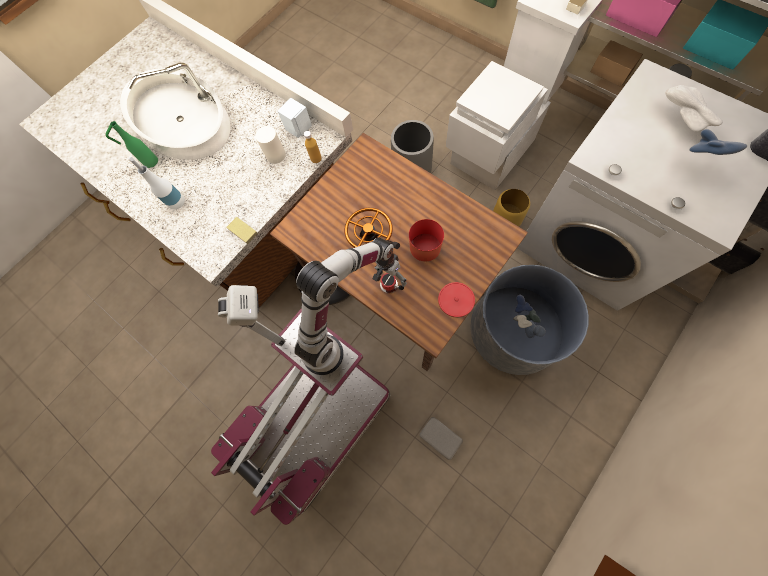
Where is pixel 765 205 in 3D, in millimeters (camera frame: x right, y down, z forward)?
(1783, -386, 1845)

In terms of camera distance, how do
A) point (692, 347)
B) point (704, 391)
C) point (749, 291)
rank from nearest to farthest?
point (704, 391) → point (749, 291) → point (692, 347)

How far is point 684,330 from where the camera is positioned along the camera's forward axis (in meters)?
2.36

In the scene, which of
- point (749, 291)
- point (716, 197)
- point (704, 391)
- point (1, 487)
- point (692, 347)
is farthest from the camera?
point (1, 487)

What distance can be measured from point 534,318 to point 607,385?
1.965 feet

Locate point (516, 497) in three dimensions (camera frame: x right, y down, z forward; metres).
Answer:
(0.723, 1.143, 2.153)

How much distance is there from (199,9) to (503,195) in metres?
2.60

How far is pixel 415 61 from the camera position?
3190 mm

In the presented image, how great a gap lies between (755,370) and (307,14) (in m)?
3.93

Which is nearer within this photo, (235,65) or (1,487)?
(235,65)

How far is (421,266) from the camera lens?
1.74 m

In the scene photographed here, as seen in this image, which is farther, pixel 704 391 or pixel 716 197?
pixel 704 391

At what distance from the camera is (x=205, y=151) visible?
1.95 metres

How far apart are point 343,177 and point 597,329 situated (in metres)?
1.77

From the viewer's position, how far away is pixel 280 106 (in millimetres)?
2050

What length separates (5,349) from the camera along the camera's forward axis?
8.603ft

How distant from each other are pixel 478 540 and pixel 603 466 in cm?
79.6

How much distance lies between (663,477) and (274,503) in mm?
1726

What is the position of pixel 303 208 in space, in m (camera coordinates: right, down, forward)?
(-0.382, -0.378, 1.875)

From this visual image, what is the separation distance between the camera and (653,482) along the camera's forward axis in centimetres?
171.4

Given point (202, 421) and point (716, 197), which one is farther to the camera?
point (202, 421)

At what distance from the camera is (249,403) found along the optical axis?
2407 mm

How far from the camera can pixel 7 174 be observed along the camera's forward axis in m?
2.47
